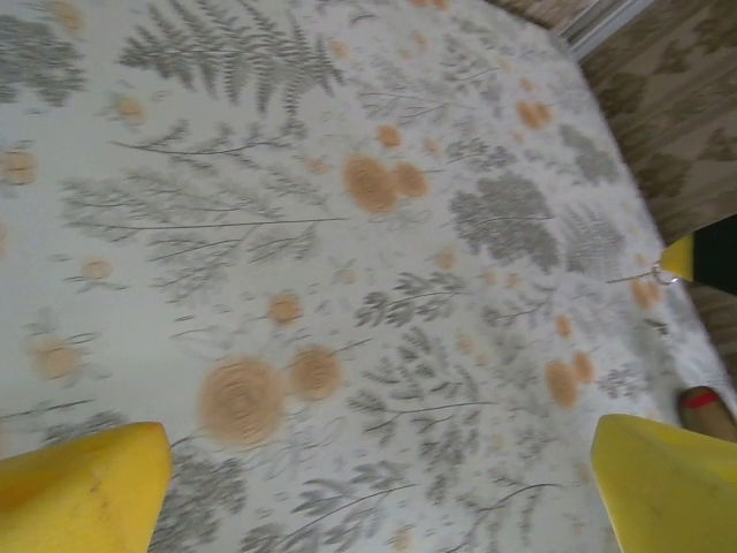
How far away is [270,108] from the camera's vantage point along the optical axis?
290 mm

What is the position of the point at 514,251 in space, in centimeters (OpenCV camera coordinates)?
(12.3, -2.2, 39.0)

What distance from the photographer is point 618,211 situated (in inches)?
21.78

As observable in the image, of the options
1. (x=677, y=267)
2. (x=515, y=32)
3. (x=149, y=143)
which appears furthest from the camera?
(x=515, y=32)

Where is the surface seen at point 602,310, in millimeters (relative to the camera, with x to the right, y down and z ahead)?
(228, 33, 442)

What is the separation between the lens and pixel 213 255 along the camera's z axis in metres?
0.23

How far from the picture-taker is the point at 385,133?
348mm

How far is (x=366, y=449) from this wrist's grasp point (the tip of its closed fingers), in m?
0.16

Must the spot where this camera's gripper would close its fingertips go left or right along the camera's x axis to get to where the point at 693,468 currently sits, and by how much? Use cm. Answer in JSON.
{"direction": "right", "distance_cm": 4.7}

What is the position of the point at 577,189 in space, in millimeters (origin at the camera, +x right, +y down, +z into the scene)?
(233, -100, 508)

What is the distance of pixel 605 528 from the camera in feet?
1.07

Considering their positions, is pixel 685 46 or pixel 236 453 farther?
pixel 685 46

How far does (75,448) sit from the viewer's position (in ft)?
0.26

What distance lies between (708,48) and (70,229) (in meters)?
0.75

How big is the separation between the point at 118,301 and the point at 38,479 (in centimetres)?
14.3

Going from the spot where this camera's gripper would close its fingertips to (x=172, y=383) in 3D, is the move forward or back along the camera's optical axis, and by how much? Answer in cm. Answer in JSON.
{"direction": "forward", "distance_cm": 10.5}

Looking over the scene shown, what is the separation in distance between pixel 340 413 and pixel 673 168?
0.63 metres

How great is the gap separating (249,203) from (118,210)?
2.67 inches

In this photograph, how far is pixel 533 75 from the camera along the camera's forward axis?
1.823ft

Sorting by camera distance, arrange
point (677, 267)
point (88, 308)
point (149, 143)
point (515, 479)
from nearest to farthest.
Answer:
point (88, 308) < point (149, 143) < point (515, 479) < point (677, 267)

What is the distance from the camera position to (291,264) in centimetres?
25.7

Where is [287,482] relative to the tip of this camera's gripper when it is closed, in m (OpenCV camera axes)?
(-0.042, 0.063, 0.118)

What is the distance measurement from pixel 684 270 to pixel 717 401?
8.41 inches

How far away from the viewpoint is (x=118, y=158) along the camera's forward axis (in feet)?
0.73

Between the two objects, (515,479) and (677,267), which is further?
(677,267)

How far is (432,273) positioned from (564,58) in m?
0.51
